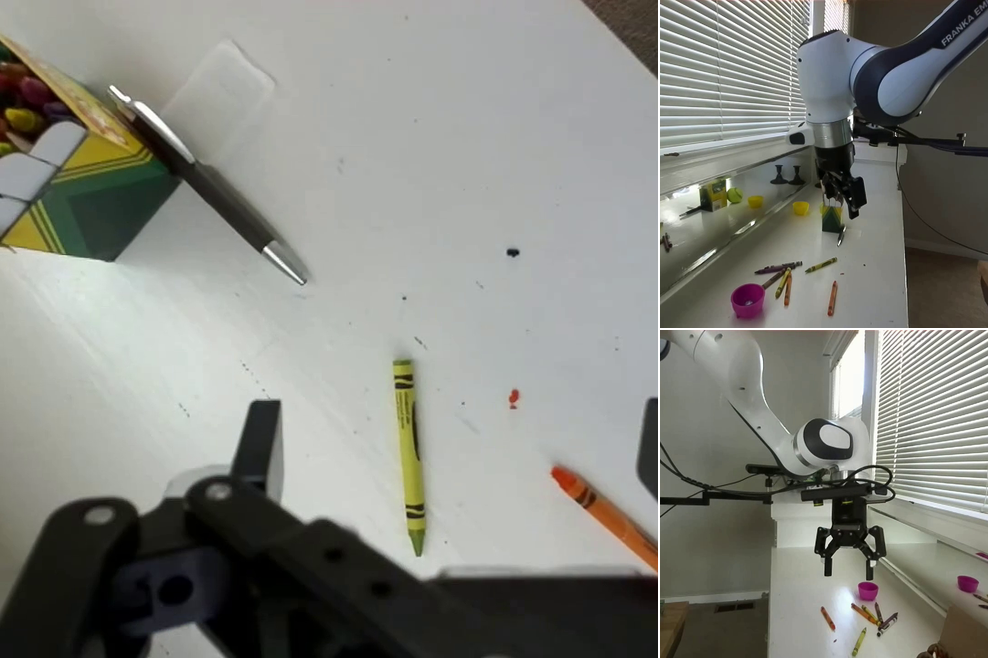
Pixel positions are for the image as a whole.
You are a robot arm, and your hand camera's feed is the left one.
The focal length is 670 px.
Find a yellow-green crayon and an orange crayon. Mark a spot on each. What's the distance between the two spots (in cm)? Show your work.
Yellow-green crayon: pixel (409, 452), depth ~ 30.6 cm
Orange crayon: pixel (622, 526), depth ~ 29.4 cm
Gap across the image ~ 9.7 cm
Depth gap = 30.6 - 29.4 = 1.2 cm
Distance = sqrt(gap across the image**2 + depth gap**2) = sqrt(9.7**2 + 1.2**2) = 9.8 cm
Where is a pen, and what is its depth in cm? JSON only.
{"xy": [210, 197], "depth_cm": 31.6}
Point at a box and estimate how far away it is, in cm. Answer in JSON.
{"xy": [101, 205], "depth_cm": 28.7}
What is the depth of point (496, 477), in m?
0.307
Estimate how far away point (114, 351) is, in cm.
33.7
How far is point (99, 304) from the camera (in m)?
0.337
